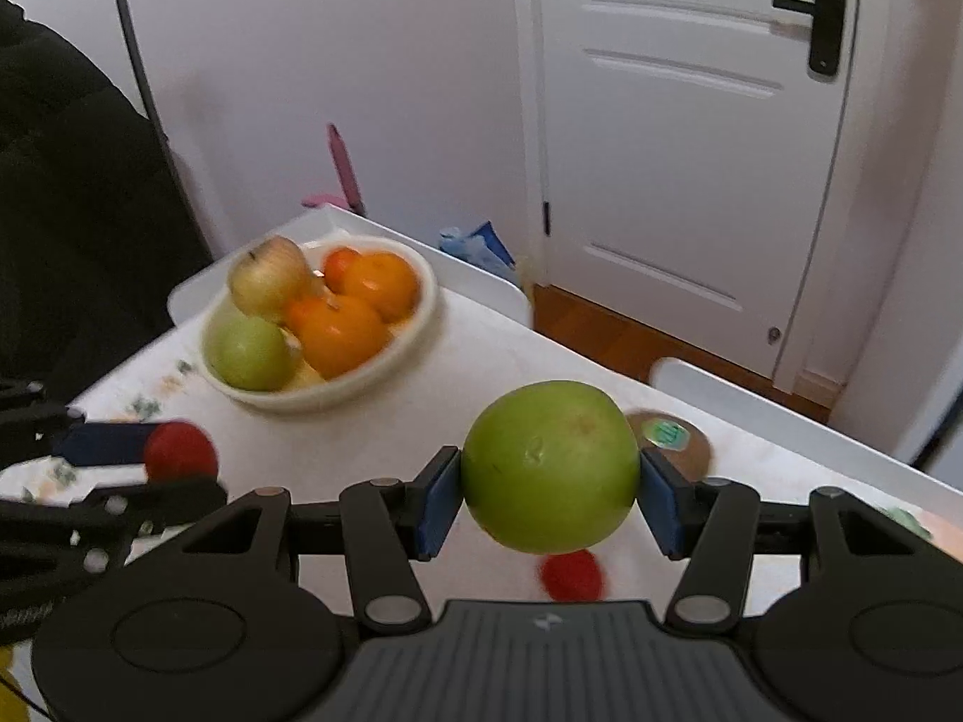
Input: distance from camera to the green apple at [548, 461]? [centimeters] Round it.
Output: I'd say 12 cm.
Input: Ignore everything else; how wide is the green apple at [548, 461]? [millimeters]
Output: 43 mm or so.
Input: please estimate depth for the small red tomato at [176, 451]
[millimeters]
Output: Approximately 148 mm.
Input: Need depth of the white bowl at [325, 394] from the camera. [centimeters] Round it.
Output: Roughly 31 cm.
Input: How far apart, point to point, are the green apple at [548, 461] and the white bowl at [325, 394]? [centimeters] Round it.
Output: That's roughly 24 cm.
